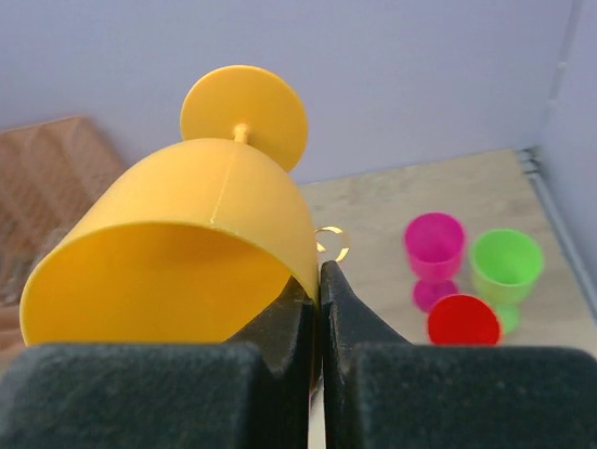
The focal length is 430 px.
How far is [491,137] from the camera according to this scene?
811 millimetres

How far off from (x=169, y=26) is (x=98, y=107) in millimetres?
216

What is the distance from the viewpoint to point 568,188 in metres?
0.717

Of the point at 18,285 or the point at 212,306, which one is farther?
the point at 18,285

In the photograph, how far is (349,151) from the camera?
2.758ft

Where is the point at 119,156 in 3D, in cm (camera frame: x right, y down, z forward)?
(-35.1, -13.3, 85.3)

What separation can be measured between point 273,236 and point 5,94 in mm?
833

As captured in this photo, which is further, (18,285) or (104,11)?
(18,285)

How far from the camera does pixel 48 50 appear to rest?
681 mm

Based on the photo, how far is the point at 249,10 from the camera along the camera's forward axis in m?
0.630

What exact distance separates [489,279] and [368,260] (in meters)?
0.277

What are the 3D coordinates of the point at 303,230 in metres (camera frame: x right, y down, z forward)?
(0.002, 0.002, 0.132)

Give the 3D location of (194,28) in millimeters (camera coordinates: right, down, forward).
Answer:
(-158, -297, 652)

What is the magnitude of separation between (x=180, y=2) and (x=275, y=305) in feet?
2.100

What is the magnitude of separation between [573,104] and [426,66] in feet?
0.806

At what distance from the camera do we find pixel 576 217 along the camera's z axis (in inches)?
27.43

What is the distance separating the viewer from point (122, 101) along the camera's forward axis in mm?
753

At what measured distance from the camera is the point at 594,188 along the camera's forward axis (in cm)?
62.9

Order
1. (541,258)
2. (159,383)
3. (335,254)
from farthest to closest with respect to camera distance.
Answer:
(335,254) > (541,258) > (159,383)

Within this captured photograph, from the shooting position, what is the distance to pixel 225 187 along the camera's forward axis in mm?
116

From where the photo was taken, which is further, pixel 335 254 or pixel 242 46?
pixel 335 254

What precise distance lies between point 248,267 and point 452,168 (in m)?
0.744

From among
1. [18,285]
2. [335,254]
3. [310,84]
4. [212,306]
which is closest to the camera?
[212,306]
